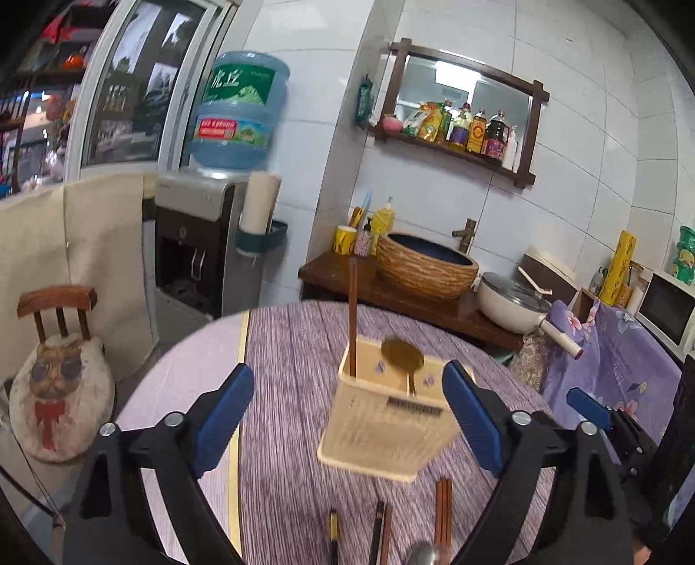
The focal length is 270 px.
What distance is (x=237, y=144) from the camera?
62.0 cm

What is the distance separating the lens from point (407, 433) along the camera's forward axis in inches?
9.12

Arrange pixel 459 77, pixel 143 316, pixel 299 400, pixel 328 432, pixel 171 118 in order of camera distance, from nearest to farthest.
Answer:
1. pixel 328 432
2. pixel 299 400
3. pixel 171 118
4. pixel 143 316
5. pixel 459 77

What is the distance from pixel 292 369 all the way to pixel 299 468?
0.181m

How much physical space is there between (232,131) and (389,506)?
85.9cm

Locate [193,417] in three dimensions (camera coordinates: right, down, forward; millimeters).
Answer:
(-51, 41, 70)

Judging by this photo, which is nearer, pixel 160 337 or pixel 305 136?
pixel 305 136

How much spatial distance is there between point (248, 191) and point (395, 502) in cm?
72.7

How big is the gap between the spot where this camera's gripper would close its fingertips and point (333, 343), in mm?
391

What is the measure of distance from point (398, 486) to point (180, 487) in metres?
0.312

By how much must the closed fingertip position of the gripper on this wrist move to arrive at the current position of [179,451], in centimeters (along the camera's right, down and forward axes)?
(-4.7, 1.0, -7.8)

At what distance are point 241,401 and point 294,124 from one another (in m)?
0.898

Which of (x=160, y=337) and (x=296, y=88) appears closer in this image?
(x=296, y=88)

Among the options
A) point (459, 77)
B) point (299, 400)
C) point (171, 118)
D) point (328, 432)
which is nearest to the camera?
point (328, 432)

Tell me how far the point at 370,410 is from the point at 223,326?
1.161ft

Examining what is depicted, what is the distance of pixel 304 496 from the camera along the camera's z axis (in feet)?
0.751

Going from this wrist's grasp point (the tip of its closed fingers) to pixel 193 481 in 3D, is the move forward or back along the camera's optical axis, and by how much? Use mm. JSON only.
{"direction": "back", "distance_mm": 86}

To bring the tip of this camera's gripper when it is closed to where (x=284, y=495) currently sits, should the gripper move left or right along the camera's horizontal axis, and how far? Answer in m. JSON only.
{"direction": "left", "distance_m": 0.070}

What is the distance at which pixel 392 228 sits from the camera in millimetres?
1161

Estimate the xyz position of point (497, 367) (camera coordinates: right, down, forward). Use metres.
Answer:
(0.365, 0.187, 0.562)

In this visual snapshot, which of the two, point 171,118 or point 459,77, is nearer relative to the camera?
point 171,118

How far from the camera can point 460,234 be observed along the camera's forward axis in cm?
98.7

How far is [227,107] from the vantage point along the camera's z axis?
548 mm

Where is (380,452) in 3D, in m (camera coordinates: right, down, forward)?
(0.035, 0.177, 0.254)

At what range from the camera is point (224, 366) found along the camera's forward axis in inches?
14.93

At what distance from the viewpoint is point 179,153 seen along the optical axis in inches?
28.03

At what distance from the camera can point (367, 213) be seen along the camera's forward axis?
3.850ft
